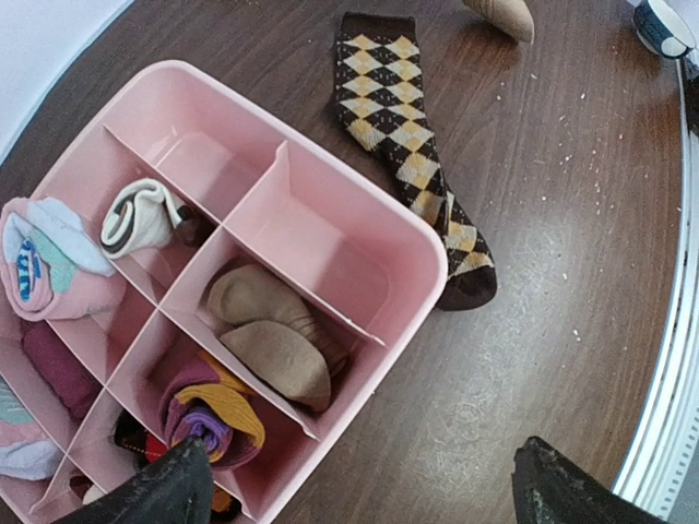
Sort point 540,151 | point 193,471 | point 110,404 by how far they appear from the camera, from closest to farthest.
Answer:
point 193,471 < point 110,404 < point 540,151

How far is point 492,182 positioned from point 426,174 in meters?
0.069

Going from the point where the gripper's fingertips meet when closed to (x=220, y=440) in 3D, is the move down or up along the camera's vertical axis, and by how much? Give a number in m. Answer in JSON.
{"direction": "down", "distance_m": 0.028}

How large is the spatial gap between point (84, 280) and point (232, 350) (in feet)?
0.345

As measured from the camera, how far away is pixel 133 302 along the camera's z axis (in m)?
0.240

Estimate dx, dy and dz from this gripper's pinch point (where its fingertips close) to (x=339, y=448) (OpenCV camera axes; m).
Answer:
(-0.016, 0.074, 0.152)

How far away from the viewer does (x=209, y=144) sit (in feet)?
0.880

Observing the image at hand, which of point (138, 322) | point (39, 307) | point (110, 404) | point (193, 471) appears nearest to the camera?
point (193, 471)

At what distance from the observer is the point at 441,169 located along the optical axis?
0.271 m

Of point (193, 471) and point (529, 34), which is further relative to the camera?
point (529, 34)

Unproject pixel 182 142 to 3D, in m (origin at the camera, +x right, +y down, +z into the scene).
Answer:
(-0.144, -0.107, 0.266)

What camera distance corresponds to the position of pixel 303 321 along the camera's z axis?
8.95 inches

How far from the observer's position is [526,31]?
1.024 feet

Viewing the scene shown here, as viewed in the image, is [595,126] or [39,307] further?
[595,126]

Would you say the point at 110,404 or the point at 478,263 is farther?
the point at 478,263

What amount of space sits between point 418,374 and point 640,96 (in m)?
0.470

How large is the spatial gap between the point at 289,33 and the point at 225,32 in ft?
0.218

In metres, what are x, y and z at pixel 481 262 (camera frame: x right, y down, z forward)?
(0.093, -0.008, 0.271)

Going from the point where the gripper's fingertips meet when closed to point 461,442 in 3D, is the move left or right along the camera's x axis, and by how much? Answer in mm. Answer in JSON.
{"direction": "right", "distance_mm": 78}

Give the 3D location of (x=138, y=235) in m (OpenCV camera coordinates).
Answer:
(-0.125, -0.021, 0.182)

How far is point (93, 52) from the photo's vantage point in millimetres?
279

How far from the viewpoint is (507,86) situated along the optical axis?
321 millimetres

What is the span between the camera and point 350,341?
24.0 cm

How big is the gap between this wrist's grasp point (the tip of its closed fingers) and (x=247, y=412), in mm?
88

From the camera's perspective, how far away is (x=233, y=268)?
0.235 metres

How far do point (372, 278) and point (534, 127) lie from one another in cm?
22.6

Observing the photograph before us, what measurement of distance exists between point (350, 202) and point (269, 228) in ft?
0.254
